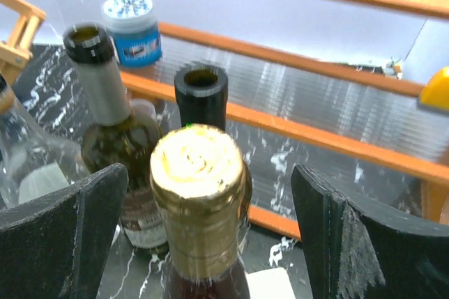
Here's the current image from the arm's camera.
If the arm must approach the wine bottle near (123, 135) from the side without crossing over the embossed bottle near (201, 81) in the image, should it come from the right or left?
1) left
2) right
1)

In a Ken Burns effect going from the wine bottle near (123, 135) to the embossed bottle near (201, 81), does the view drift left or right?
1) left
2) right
2)

